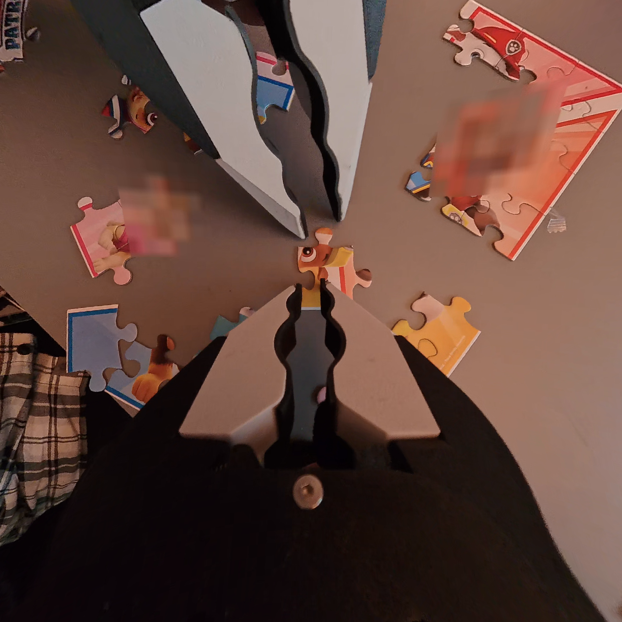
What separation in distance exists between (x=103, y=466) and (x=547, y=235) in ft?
0.73

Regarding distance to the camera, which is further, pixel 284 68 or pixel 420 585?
pixel 284 68

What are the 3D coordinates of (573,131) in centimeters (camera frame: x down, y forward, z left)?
(-11.0, 16.0, -16.1)

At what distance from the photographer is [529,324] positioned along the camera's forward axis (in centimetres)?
15.0

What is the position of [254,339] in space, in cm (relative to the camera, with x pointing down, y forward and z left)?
(1.0, 9.2, 2.0)

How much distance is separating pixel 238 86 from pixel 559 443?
0.23m

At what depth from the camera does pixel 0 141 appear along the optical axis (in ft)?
0.57

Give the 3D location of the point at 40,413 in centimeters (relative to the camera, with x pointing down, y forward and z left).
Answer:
(10.4, 26.4, 27.4)

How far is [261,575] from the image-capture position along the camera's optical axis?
4.0 centimetres

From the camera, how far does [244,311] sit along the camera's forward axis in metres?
0.16

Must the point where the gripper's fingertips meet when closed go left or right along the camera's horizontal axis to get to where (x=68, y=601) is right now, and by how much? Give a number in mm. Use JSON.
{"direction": "left", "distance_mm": 36}

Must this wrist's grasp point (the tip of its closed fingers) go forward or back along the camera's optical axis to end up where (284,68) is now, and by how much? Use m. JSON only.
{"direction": "forward", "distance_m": 0.019}

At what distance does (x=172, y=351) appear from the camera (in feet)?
0.51

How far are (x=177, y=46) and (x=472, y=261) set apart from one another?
16.4cm

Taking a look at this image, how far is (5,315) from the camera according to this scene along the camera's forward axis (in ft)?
0.86

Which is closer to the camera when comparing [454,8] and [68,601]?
[68,601]

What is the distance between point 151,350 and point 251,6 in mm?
173

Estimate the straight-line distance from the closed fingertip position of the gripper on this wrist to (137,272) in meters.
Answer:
0.11

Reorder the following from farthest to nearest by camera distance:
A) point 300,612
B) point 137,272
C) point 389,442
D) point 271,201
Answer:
point 137,272
point 271,201
point 389,442
point 300,612

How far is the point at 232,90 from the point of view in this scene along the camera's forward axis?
9.0 centimetres

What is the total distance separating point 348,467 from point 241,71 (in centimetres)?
18.0

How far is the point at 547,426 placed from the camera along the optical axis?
144 millimetres

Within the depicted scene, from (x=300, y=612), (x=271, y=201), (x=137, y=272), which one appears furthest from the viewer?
(x=137, y=272)

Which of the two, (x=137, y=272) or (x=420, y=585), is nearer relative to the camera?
(x=420, y=585)

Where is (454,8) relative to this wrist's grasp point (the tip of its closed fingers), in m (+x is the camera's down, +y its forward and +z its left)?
(-0.184, 0.020, -0.094)

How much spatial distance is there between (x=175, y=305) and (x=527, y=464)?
0.22 meters

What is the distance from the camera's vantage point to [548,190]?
15.7 centimetres
